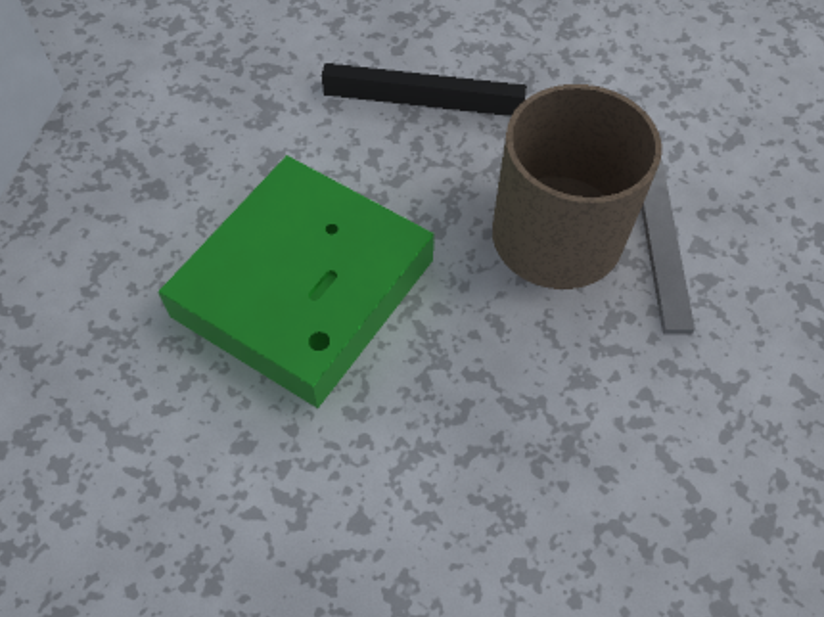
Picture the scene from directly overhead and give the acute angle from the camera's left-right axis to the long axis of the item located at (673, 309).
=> about 89 deg
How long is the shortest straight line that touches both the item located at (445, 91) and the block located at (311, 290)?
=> about 0.060m
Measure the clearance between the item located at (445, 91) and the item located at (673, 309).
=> about 0.062m
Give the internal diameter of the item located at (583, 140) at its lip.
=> about 0.057m
